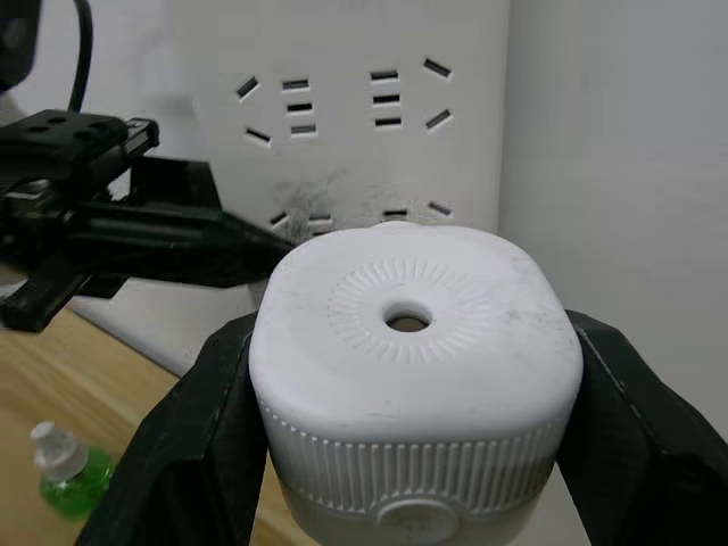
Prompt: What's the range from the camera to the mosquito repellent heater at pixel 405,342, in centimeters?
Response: I'd estimate 7 centimeters.

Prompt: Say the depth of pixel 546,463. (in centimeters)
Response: 7 centimeters from the camera.

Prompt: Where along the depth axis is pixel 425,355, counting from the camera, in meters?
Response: Around 0.07 meters.

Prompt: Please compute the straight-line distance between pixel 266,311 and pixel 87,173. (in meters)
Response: Roughly 0.10 meters.

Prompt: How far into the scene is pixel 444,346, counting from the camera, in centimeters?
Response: Maybe 7 centimeters.

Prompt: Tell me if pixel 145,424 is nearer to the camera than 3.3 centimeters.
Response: No

